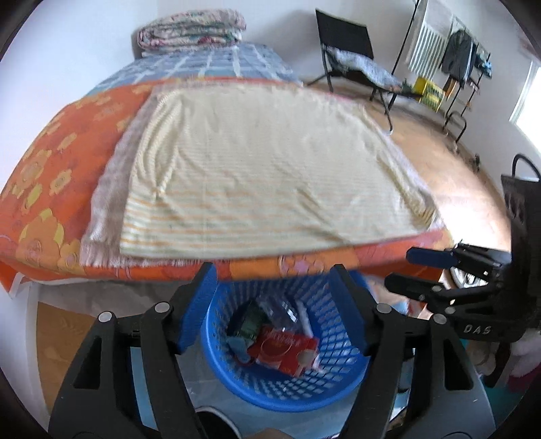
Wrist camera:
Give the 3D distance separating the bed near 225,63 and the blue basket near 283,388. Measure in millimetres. Estimated: 1155 millimetres.
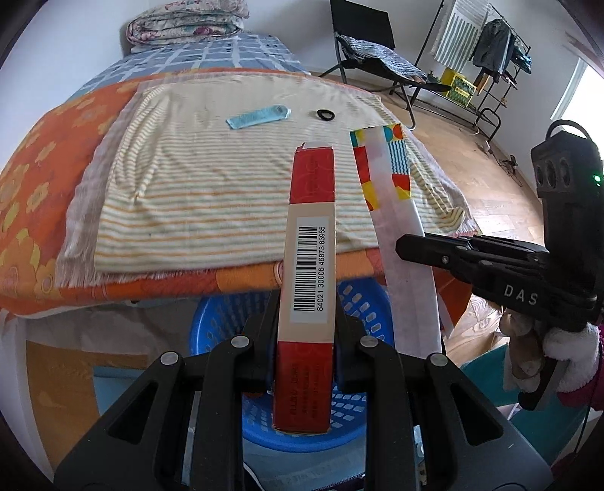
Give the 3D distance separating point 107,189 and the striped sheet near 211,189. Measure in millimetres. Estimated: 132 millimetres.
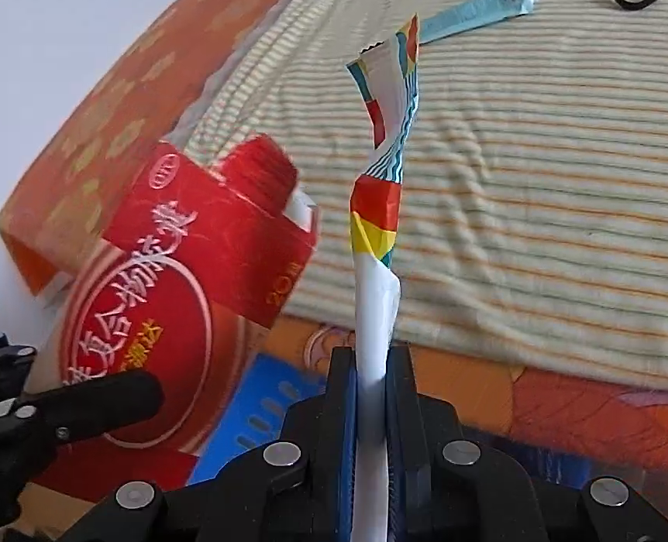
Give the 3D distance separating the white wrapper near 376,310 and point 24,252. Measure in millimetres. Estimated: 855 millimetres.
